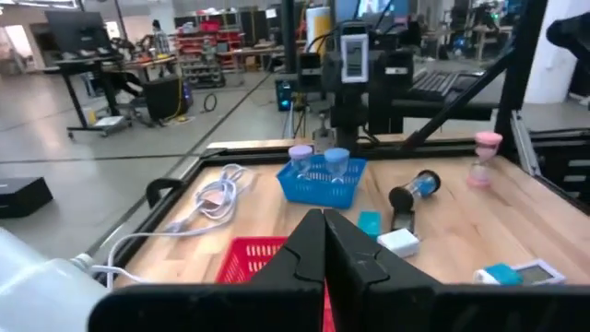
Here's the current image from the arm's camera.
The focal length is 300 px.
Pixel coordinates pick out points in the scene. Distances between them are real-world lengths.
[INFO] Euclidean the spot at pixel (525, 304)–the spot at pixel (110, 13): 560 centimetres.
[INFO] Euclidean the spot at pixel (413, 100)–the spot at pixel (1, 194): 281 centimetres.
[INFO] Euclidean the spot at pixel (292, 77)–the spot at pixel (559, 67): 396 centimetres.
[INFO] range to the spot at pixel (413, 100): 96 centimetres.
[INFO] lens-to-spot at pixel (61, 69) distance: 328 centimetres.
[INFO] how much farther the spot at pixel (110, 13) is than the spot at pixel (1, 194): 218 centimetres.
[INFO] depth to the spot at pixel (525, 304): 4 centimetres.
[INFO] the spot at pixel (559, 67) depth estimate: 346 centimetres.
